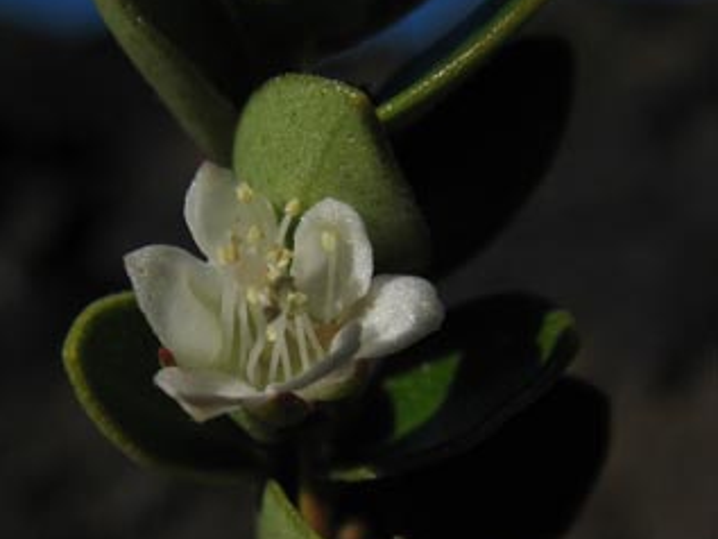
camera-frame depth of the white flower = 7.3 cm
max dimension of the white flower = 1.1 cm
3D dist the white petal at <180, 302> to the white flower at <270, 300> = 0.4 cm
